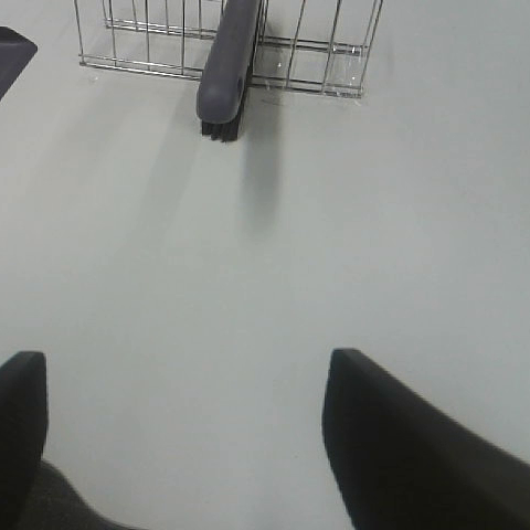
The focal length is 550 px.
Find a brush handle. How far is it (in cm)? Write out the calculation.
Location: (222, 87)
Opposite edges: (209, 55), (247, 64)
Apparent size = sqrt((247 - 209)^2 + (64 - 55)^2) = 39 px
Real size: about 2.7 cm
Depth = focal length * real size / apparent size = 550 * 2.7 / 39 = 38.1 cm
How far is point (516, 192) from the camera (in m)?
0.48
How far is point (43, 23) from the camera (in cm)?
65.0
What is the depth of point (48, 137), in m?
0.52
